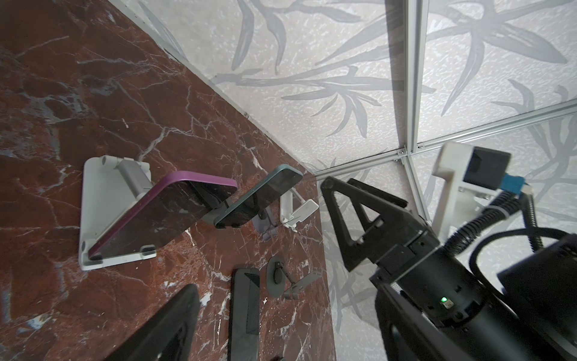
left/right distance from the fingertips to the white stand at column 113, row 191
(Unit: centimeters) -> Left 19.5 centimetres.
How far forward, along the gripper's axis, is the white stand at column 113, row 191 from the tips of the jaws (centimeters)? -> 14.0 centimetres.
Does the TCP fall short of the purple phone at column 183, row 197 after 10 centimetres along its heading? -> No.
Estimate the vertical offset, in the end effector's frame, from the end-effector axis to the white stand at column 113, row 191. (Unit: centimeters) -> Down 2.5 centimetres.
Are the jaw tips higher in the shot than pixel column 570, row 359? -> Yes.
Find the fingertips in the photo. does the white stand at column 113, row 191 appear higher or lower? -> Higher.
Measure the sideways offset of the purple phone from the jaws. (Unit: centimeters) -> Left 8.4 centimetres.
